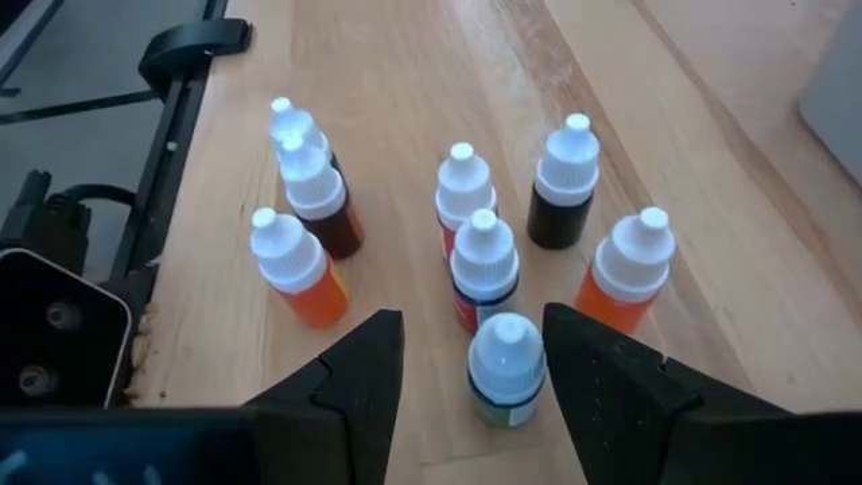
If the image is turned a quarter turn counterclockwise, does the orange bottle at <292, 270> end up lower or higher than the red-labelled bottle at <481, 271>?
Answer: Lower
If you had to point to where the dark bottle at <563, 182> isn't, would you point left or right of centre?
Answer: Left
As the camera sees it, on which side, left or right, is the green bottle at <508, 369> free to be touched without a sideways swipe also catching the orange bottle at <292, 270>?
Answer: Right
